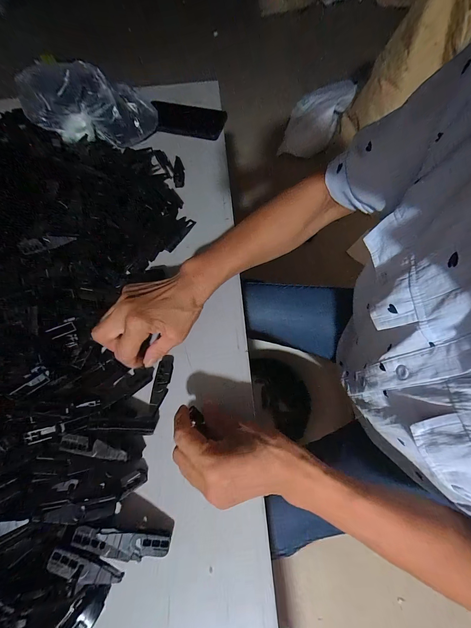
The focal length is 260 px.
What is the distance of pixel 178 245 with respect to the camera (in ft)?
1.29

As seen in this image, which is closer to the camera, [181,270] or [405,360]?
[405,360]

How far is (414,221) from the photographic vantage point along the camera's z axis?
0.23 m

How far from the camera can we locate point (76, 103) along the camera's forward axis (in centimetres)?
40.3

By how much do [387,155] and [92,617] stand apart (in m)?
0.49

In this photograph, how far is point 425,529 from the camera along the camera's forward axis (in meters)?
0.21

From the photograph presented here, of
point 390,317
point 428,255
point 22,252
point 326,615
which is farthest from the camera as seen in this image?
point 326,615

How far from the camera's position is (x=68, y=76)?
0.38 m

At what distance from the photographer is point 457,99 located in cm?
18.5

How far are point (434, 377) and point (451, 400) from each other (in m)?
0.02

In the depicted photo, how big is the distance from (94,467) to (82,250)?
256 millimetres

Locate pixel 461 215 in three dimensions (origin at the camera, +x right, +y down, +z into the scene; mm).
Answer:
(166, -72, 187)

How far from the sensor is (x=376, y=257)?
0.915 feet

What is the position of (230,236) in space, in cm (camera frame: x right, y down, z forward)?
(-0.7, -9.3, 30.6)

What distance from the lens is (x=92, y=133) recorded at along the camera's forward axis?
0.44m

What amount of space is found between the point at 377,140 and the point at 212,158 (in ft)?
1.07

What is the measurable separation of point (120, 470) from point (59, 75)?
54.2cm

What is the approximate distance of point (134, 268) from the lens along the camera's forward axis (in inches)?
14.52

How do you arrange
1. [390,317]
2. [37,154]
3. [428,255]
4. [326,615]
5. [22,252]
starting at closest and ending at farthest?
[428,255]
[390,317]
[22,252]
[37,154]
[326,615]

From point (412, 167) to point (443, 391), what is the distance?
19.2 centimetres

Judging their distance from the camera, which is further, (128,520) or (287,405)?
(287,405)

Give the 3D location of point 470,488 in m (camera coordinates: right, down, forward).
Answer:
(0.175, 0.130, 0.190)

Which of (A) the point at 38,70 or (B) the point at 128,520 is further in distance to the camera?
(A) the point at 38,70
